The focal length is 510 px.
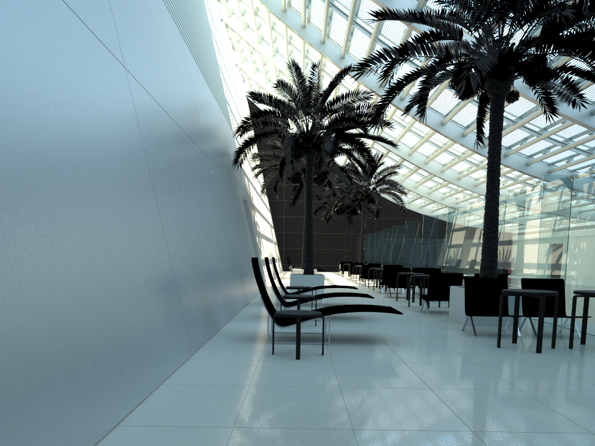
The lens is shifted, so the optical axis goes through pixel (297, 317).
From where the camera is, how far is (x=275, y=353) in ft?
20.1

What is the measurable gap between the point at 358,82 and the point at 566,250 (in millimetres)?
14321

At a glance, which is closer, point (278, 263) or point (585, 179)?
point (585, 179)

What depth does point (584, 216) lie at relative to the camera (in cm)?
837

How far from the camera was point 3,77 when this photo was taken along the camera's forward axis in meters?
2.92

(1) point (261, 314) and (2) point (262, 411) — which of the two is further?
(1) point (261, 314)

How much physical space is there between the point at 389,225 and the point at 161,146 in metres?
34.3

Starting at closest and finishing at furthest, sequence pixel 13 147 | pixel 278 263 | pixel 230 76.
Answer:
pixel 13 147 → pixel 230 76 → pixel 278 263

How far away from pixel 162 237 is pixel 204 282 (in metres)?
1.89

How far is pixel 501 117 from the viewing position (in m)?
9.12

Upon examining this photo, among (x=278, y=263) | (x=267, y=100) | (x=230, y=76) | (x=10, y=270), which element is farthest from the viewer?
(x=278, y=263)

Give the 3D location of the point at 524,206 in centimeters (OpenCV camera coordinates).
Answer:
(475, -232, 1059)

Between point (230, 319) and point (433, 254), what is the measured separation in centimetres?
1020

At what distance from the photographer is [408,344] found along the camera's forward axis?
6.93 metres

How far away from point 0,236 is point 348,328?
6.35m

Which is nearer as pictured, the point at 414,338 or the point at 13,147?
the point at 13,147

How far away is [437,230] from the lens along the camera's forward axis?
56.5 feet

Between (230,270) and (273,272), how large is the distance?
15508 mm

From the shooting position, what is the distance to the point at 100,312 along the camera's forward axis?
359 centimetres

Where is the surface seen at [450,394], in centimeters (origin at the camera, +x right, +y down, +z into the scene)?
(134, 68, 442)

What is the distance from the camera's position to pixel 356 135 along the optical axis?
14.6 metres

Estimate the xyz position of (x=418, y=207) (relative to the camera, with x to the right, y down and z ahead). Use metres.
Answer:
(9.19, -8.36, 38.61)

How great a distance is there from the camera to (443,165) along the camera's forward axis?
87.1ft
